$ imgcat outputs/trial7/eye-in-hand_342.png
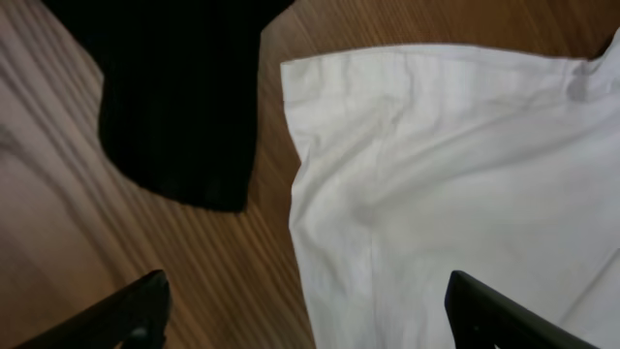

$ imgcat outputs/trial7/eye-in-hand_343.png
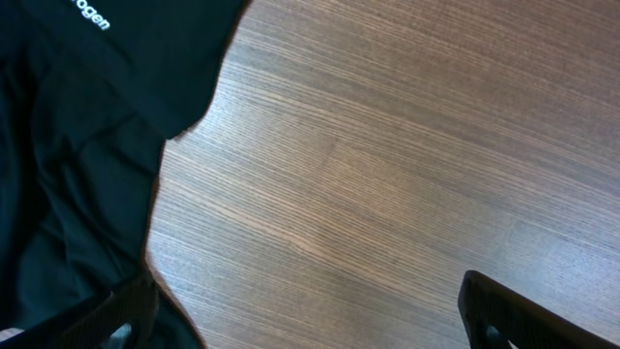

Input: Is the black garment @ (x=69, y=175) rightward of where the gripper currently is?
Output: nope
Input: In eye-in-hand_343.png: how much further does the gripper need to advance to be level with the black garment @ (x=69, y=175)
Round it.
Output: I'd say 15 cm.
